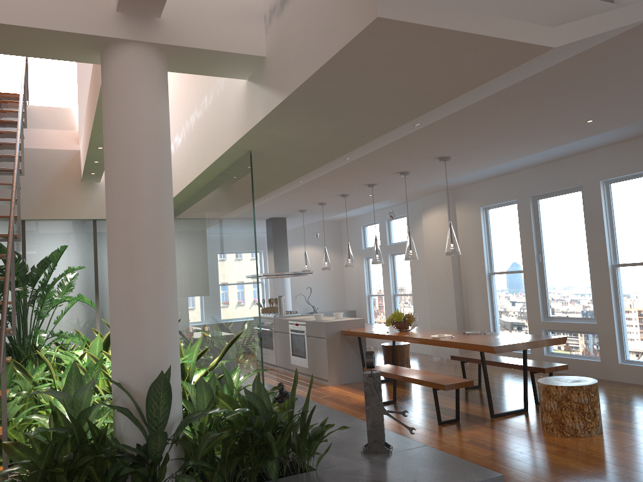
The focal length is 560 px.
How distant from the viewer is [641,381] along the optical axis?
20.2 ft

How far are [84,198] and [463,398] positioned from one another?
192 inches

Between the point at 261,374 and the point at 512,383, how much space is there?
13.5 feet

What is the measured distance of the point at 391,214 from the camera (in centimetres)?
883

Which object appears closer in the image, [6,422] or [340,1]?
[340,1]

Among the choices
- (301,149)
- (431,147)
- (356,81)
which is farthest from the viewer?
(431,147)

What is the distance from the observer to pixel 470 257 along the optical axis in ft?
28.3

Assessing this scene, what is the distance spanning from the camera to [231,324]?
4.27 metres

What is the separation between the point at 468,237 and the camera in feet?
28.4

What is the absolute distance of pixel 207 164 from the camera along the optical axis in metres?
4.22

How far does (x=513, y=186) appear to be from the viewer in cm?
779

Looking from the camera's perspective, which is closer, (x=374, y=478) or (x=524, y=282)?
(x=374, y=478)

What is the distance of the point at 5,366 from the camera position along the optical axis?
2.72 metres

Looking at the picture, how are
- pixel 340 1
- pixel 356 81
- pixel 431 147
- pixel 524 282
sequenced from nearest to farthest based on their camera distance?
pixel 340 1
pixel 356 81
pixel 431 147
pixel 524 282

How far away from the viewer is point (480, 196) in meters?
8.41

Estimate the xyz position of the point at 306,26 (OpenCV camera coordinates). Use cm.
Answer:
(-7, -98, 253)

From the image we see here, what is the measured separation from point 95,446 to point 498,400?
14.6ft

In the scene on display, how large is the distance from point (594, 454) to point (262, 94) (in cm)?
338

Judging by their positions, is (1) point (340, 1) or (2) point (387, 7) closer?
(2) point (387, 7)

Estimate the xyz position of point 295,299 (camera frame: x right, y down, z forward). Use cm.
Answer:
(-55, 125, 1185)

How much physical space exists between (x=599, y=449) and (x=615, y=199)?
345 centimetres

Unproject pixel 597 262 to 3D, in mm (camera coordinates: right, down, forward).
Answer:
(3276, 257, 6611)

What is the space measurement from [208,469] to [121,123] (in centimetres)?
170
